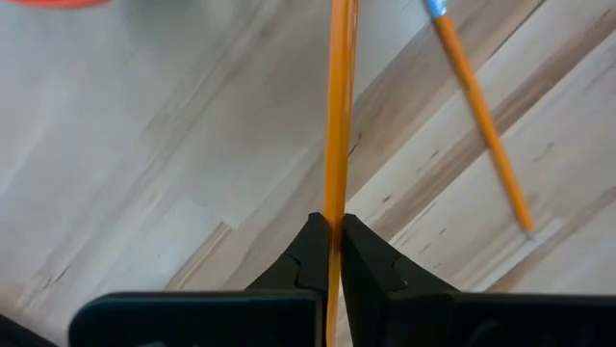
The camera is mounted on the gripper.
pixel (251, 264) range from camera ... 24 centimeters.
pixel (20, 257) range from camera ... 23 centimeters.
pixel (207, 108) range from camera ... 20 centimeters.
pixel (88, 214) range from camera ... 22 centimeters.
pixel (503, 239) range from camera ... 24 centimeters.
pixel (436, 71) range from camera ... 19 centimeters.
